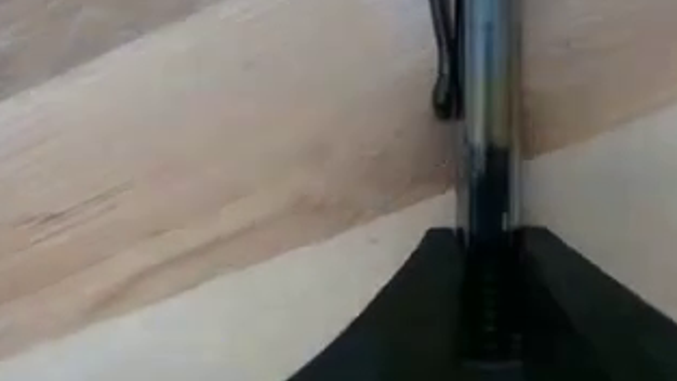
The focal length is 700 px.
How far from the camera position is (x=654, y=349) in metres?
0.066

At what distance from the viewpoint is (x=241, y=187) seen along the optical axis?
11.4 centimetres

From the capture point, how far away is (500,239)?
0.314 feet

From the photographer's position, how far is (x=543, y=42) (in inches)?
3.82

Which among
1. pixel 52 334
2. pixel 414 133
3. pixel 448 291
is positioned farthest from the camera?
pixel 52 334

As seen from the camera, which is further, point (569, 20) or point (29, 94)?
point (29, 94)

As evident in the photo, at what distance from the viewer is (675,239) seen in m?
0.095

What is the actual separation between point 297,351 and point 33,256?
0.049 meters

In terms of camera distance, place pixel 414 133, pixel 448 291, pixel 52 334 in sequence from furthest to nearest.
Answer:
pixel 52 334, pixel 414 133, pixel 448 291

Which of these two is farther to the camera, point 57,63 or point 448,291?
point 57,63

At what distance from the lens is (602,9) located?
0.307 ft

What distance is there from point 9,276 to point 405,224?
0.070 meters

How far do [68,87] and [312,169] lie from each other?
4.4cm

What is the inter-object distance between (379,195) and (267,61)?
0.089 feet

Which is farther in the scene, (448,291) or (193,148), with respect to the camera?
(193,148)

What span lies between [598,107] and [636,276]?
0.082ft

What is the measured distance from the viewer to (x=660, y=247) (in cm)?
9.6

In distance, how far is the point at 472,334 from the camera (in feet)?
0.325

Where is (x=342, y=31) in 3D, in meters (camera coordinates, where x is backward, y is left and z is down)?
(-0.105, -0.001, -0.024)

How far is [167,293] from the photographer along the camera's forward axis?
12.0 cm

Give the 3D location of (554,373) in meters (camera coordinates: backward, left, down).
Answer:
(-0.085, -0.027, 0.023)

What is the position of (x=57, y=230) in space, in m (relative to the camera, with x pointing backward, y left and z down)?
(-0.125, 0.046, 0.006)
